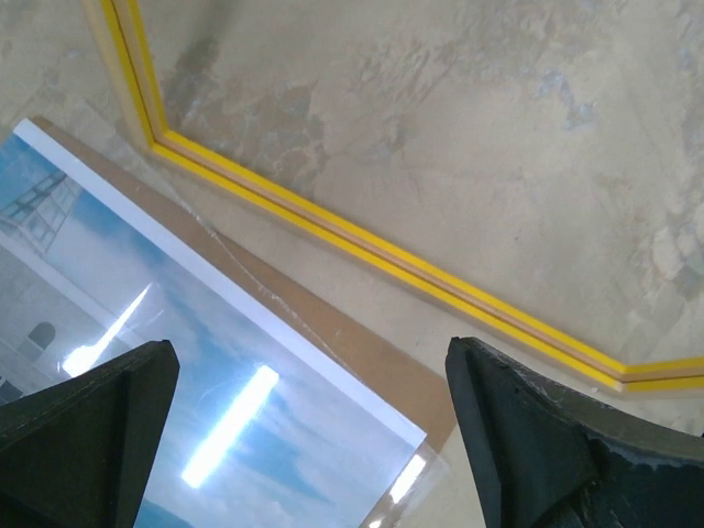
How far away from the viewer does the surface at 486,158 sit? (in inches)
about 15.4 inches
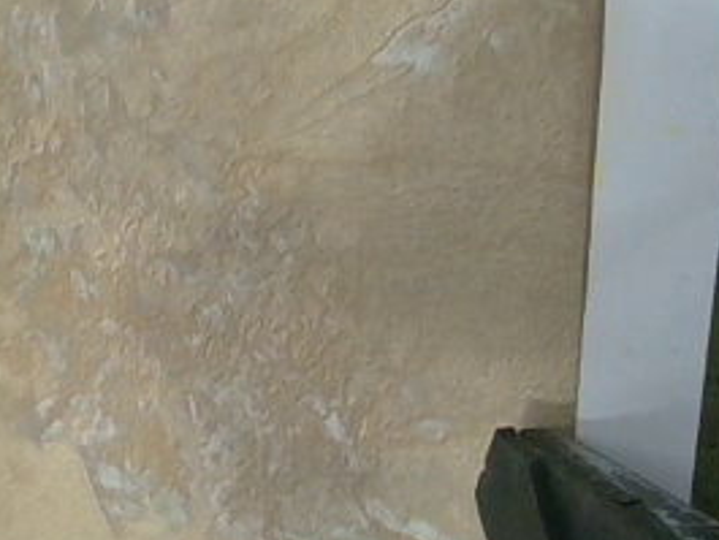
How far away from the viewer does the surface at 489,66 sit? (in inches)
about 5.7 inches
